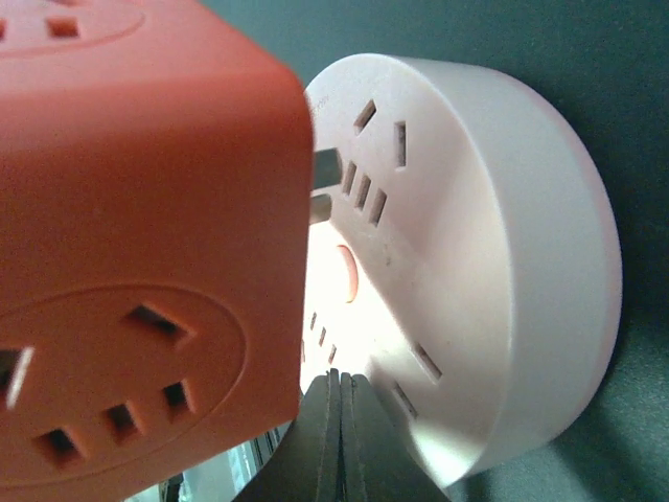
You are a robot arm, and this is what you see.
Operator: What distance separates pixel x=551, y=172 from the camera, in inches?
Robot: 2.6
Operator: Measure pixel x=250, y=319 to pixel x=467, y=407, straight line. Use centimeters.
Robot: 4.0
